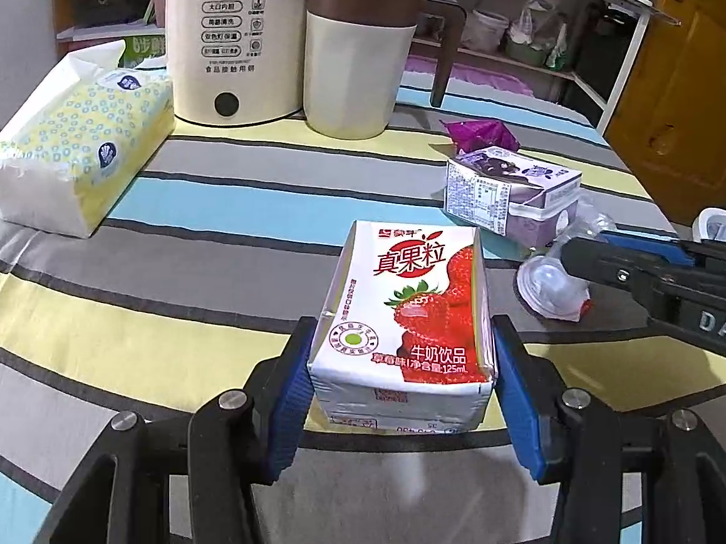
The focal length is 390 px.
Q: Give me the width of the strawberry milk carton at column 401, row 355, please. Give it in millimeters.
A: It measures about 51 millimeters.
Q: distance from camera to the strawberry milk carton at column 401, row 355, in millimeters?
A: About 102 millimeters from the camera.
